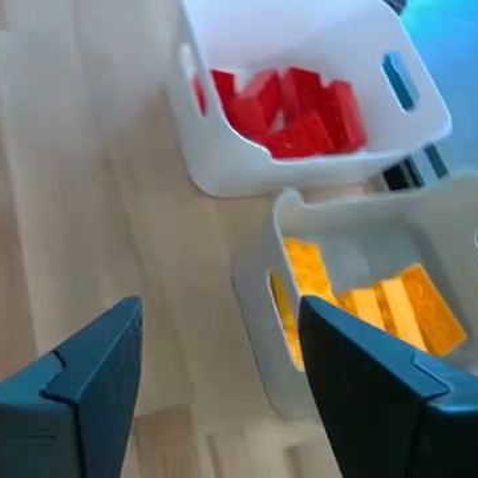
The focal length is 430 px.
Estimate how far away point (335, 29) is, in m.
0.38
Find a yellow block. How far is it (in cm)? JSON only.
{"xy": [396, 307], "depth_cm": 30.3}
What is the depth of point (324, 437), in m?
0.29
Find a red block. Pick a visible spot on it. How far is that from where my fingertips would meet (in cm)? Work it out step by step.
Where the fingertips would meet: at (226, 313), depth ≈ 10.9 cm
Red block: at (258, 104), depth ≈ 34.8 cm
Forward = object depth - fingertip depth = 34.8 - 10.9 = 23.9 cm
Right of the fingertips ≈ 4.9 cm
Down from the fingertips ≈ -12.9 cm
Total distance = √(forward² + right² + down²) = √(23.9² + 4.9² + (-12.9)²) = 27.6 cm
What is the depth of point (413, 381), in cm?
6.4
